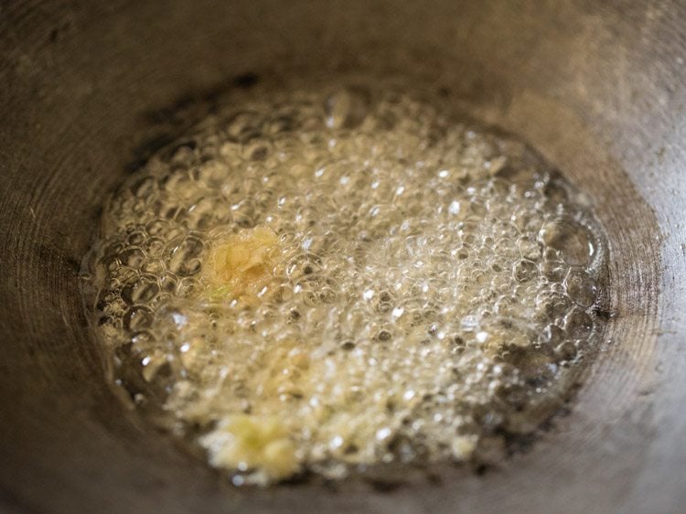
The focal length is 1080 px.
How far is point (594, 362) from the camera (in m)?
0.218
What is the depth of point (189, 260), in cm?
23.0
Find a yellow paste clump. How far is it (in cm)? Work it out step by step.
Location: (243, 265)
Edges: (218, 295), (273, 230)
Apparent size = √((273 - 218)² + (295 - 230)²) = 85 px
True size ≈ 1.8 cm
Distance = focal length · true size / apparent size = 1080 · 1.8 / 85 = 22.9 cm
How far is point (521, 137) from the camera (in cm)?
25.8
